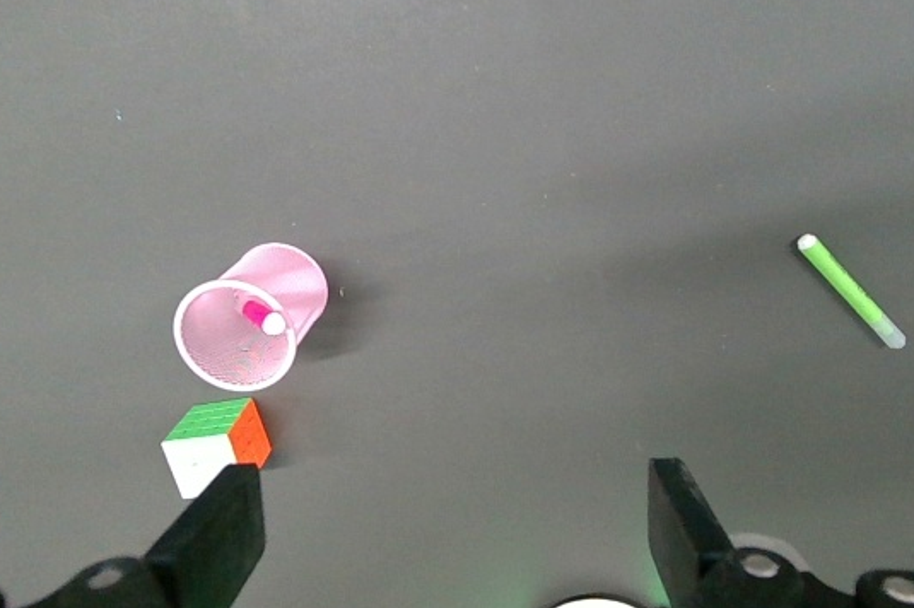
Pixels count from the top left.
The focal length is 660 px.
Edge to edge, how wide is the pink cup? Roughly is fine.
Roughly 8 centimeters.
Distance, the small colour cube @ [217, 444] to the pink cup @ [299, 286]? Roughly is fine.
Roughly 16 centimeters.
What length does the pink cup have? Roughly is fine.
Roughly 13 centimeters.
